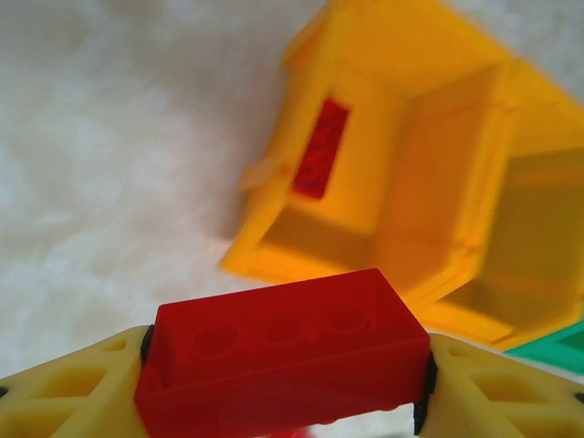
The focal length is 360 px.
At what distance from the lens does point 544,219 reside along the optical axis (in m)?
0.285

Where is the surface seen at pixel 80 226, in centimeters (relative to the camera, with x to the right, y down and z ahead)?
(-11.6, 0.3, 20.2)

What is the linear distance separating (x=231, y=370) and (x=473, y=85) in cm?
23.9

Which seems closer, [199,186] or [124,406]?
[124,406]

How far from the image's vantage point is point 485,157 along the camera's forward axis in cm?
21.2

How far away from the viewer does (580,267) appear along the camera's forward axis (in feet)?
0.827

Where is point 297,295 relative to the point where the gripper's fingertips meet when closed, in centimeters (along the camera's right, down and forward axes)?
(0.2, -1.5, 0.3)

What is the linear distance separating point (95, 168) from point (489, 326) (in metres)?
0.289

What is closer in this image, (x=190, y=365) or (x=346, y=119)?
(x=190, y=365)

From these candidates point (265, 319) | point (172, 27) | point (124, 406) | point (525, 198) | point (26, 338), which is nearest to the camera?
point (124, 406)

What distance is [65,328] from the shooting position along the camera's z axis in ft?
0.657

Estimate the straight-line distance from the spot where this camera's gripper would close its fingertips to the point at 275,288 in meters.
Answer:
0.017

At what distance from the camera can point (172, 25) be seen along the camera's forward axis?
0.712 ft

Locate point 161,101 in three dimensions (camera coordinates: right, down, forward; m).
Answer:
(-0.075, -0.073, 0.216)

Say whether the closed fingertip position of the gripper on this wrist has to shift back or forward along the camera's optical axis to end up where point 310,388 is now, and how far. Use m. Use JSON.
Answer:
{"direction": "back", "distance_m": 0.017}

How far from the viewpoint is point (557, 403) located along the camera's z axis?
62 mm

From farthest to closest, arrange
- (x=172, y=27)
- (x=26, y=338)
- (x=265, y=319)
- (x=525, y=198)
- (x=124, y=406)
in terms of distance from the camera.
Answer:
(x=525, y=198) > (x=172, y=27) > (x=26, y=338) > (x=265, y=319) > (x=124, y=406)

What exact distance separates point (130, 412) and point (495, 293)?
1.023 ft

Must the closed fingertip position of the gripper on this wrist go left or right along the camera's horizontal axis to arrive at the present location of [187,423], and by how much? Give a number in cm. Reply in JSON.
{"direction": "left", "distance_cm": 2.1}

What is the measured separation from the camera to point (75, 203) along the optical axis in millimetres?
201

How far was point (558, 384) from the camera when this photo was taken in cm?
6.7

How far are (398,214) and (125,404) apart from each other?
223 mm

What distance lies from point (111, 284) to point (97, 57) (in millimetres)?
130

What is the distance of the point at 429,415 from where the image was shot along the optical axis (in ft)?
0.270

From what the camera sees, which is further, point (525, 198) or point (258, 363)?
point (525, 198)

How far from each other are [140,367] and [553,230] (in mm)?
312

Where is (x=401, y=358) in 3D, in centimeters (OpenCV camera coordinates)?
(2.5, 3.0, 7.8)
